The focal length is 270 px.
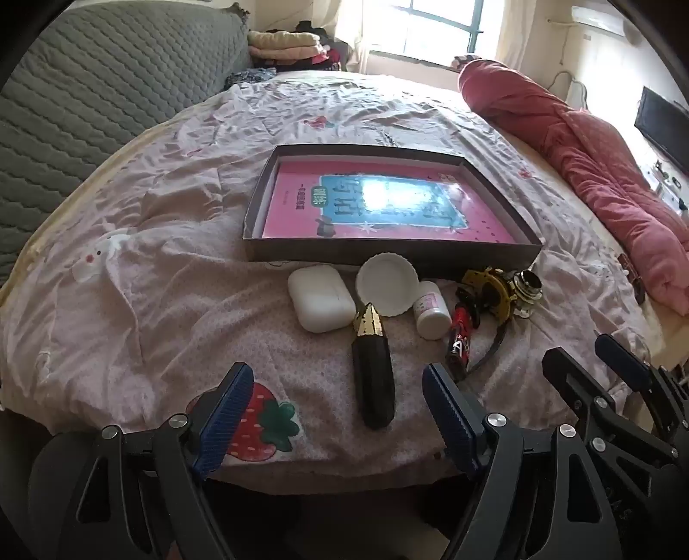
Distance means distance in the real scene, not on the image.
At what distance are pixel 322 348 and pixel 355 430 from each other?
0.205ft

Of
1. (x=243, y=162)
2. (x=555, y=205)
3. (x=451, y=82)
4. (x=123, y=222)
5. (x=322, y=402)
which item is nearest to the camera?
(x=322, y=402)

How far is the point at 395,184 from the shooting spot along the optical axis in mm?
332

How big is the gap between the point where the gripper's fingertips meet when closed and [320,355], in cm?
5.4

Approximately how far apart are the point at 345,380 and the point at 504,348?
0.135m

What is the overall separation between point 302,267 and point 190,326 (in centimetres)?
10.3

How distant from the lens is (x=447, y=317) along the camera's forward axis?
0.599 ft

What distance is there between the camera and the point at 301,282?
8.07 inches

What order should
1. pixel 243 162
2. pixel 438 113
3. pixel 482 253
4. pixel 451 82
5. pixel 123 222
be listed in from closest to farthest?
pixel 482 253
pixel 123 222
pixel 243 162
pixel 438 113
pixel 451 82

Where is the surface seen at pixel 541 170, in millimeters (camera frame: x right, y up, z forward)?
(598, 371, 555)

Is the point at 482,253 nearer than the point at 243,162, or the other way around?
the point at 482,253

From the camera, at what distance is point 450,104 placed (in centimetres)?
83.2

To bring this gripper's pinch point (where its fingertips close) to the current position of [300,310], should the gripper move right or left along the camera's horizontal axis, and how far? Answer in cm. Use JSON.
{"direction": "left", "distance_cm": 2.8}

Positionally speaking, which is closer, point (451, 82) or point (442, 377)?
point (442, 377)

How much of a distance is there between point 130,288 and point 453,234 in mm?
337

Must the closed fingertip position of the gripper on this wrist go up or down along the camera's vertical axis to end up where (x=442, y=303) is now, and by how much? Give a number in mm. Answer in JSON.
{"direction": "up", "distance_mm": 29}

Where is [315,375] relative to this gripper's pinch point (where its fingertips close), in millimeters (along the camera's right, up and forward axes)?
(-16, -19, 43)

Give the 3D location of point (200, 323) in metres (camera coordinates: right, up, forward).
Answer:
(-0.103, -0.021, 0.176)

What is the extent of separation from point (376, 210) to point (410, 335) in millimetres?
155

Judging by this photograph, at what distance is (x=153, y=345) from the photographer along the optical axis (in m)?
0.173

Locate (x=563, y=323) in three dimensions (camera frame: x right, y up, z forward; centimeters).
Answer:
(24.1, -3.0, 21.1)

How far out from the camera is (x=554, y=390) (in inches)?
6.80

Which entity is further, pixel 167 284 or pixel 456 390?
pixel 167 284

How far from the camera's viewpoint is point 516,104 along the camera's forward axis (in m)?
0.655

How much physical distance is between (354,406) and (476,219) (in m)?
0.267

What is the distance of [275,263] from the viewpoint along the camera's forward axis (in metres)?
0.215

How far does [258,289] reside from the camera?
8.07 inches
